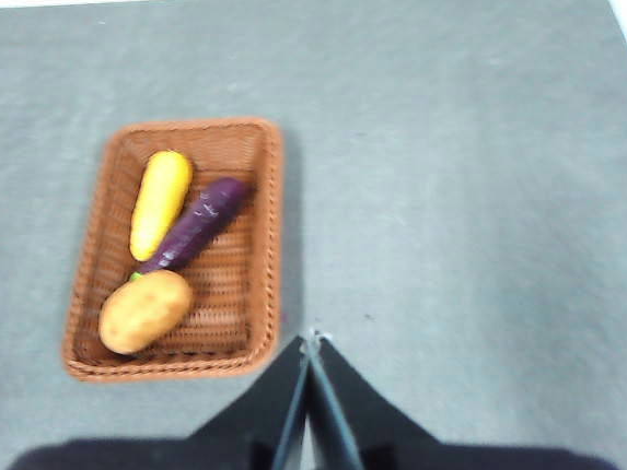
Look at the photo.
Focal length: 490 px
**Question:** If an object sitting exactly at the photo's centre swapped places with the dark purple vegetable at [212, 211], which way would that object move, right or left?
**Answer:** Left.

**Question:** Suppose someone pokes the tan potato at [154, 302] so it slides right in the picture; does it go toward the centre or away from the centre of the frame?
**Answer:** Toward the centre.

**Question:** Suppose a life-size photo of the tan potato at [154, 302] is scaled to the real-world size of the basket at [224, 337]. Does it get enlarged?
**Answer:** Yes.

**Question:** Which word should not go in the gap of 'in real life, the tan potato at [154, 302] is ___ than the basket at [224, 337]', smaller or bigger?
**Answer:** Bigger.

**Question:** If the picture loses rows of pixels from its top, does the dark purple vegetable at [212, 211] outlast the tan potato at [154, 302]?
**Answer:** No.

